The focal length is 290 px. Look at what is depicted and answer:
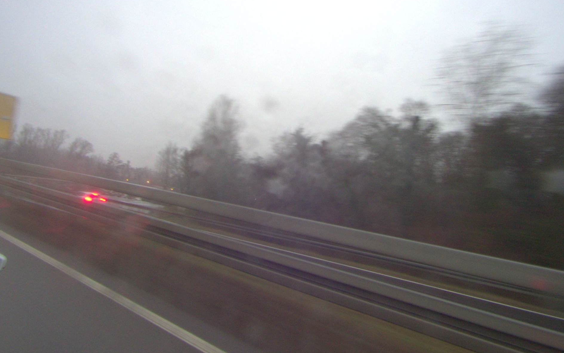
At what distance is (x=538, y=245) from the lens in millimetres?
17154

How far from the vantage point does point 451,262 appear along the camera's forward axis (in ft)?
55.6

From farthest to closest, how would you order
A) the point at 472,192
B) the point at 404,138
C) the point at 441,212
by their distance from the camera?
the point at 404,138
the point at 472,192
the point at 441,212

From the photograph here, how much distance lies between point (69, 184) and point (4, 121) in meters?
13.4

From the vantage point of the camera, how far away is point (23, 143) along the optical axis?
15792 mm

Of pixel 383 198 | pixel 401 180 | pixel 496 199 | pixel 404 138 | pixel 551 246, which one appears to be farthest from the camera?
pixel 404 138

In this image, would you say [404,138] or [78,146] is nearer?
[78,146]

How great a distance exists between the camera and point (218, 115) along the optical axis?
4965cm

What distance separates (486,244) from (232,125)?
4140cm

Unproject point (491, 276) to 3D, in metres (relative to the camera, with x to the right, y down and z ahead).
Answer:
(11.36, 5.23, 15.84)

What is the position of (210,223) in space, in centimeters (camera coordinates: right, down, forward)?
(-96, 61, 395)

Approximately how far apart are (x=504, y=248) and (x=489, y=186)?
6.08 metres

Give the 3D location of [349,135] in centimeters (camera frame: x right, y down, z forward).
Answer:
(1267, -740, 5558)

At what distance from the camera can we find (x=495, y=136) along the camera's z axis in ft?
76.6

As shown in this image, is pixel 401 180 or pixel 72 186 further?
pixel 401 180

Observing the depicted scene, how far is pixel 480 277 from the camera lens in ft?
52.5

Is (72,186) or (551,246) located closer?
(72,186)

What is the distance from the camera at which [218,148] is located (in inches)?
1979

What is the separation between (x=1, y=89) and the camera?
15076mm

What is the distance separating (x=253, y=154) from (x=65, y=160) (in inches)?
1590

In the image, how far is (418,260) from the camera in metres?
18.5

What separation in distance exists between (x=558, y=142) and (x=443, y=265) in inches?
380

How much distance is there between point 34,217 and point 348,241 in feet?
59.6
